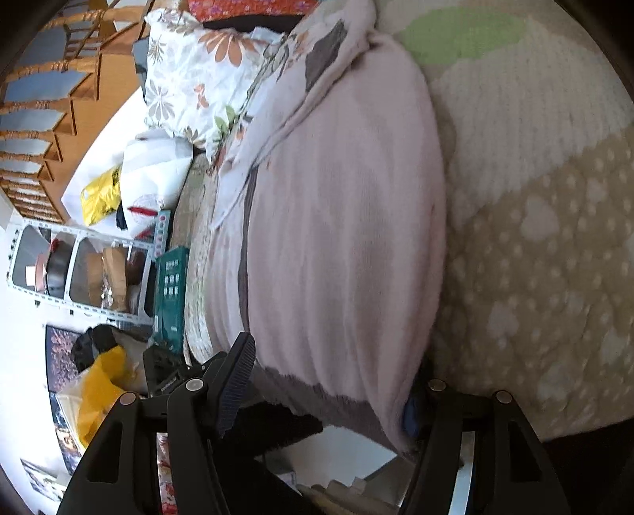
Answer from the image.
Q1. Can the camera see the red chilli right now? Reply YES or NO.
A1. NO

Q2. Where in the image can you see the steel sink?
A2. The camera can't see the steel sink from here.

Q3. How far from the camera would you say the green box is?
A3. The green box has a depth from the camera of 68.4 cm.

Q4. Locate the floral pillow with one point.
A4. (190, 82)

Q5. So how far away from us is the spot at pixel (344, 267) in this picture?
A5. Along the camera's viewing axis, the spot at pixel (344, 267) is 12.3 cm out.

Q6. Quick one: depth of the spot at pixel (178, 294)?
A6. Measured from the camera, the spot at pixel (178, 294) is 65.7 cm away.

